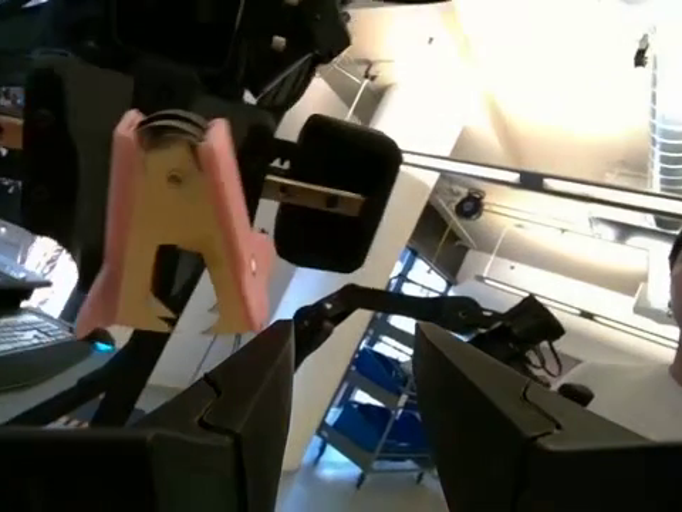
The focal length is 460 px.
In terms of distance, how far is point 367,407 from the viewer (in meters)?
3.215

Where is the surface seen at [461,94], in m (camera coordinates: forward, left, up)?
(2.943, -0.745, 1.010)

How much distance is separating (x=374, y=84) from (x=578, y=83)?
1193 millimetres

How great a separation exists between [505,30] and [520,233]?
8.199ft

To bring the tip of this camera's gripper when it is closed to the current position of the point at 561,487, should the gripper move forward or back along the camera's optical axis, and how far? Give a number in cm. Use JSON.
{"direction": "back", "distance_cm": 5.6}

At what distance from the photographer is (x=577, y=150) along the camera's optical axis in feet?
9.794

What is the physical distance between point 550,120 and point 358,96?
3.849 feet

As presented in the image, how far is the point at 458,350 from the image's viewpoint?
3.56 inches

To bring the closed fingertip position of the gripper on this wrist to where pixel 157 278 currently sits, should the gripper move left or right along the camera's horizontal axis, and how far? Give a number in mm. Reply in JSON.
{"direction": "left", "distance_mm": 47}

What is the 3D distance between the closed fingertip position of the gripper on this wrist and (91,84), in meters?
0.118

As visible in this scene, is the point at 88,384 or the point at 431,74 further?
the point at 431,74

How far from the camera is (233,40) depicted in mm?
177

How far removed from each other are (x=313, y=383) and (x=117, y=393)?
2609mm

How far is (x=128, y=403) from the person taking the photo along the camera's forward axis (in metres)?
0.588

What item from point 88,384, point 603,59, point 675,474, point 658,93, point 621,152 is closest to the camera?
point 675,474

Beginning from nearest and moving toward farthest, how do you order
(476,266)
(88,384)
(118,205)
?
(118,205), (88,384), (476,266)

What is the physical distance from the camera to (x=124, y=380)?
58.1cm

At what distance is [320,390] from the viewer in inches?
123.33

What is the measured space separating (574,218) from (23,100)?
4.145 metres

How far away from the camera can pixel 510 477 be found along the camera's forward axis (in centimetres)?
6.5

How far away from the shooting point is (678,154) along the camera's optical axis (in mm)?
2255

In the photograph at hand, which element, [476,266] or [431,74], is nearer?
[431,74]

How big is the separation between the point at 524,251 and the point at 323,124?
4.554 metres

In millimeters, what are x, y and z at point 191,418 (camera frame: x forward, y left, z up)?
(60, 20, -22)

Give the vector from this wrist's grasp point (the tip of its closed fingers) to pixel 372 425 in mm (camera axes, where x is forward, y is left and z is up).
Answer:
(3037, -210, -1140)

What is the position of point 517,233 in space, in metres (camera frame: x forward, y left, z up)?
(4.435, -1.648, 0.205)

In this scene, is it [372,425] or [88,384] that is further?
[372,425]
